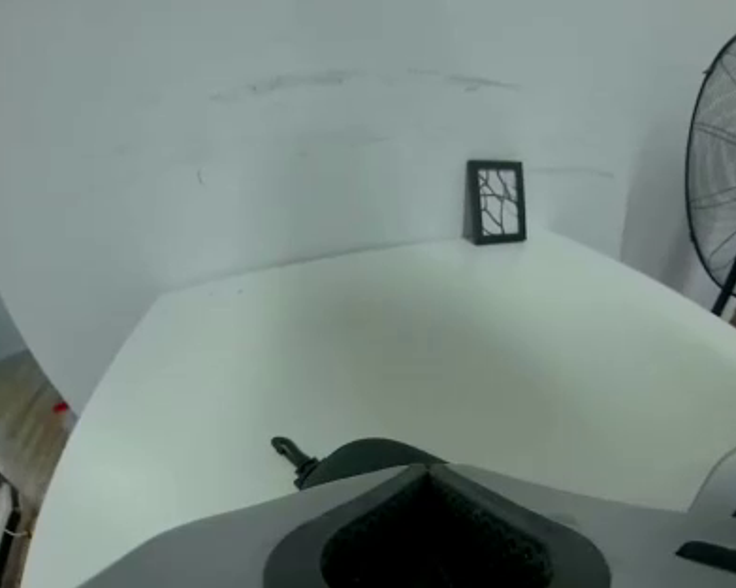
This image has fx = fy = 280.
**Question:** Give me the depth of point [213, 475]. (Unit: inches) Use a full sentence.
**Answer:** The distance from the camera to point [213, 475] is 6.8in.

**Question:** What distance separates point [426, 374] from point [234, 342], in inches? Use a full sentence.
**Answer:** A straight line from point [426, 374] to point [234, 342] would be 8.6in long.

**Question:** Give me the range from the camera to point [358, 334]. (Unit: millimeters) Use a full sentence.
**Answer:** Relative to the camera, point [358, 334] sits at a depth of 303mm.

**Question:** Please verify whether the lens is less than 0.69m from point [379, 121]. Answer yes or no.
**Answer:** yes

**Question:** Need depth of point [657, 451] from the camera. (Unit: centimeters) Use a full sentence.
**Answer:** The camera sees point [657, 451] at a depth of 12.6cm.

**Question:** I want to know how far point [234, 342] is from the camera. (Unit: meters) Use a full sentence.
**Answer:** Point [234, 342] lies at roughly 0.314m from the camera.

